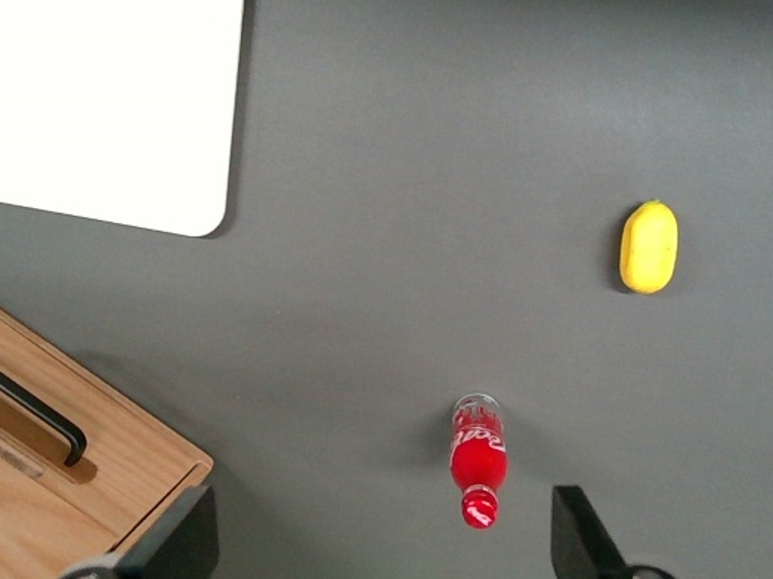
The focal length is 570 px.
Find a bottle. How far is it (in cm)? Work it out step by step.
Pixel: (476, 461)
Endpoints: (450, 462), (507, 462)
Apparent size = 507 - 450 = 57 px
Actual size ≈ 5.1 cm
Distance from the camera = focal length × actual size / apparent size = 570 × 5.1 / 57 = 51.0 cm
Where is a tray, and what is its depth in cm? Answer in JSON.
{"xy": [83, 86], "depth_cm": 57.0}
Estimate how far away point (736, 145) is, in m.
0.539
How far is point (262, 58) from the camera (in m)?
0.553
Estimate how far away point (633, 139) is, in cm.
54.5
